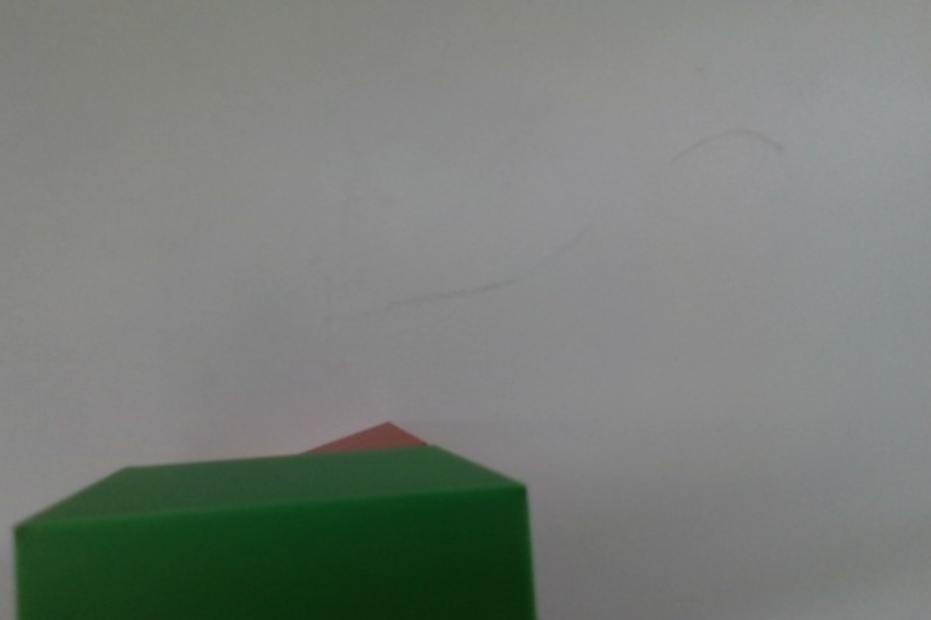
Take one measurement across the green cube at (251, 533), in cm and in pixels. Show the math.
Actual span ~ 6.5 cm
Endpoints: (16, 533), (528, 533)
Span in pixels = 528 - 16 = 512 px
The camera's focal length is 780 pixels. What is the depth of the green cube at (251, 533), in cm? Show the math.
Distance = focal length * actual span / span in pixels = 780 * 6.5 / 512 = 9.9 cm
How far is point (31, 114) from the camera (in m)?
0.176
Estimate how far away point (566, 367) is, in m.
0.172
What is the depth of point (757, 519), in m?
0.172
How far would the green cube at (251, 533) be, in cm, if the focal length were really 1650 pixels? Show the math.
Distance = focal length * actual span / span in pixels = 1650 * 6.5 / 512 = 20.9 cm
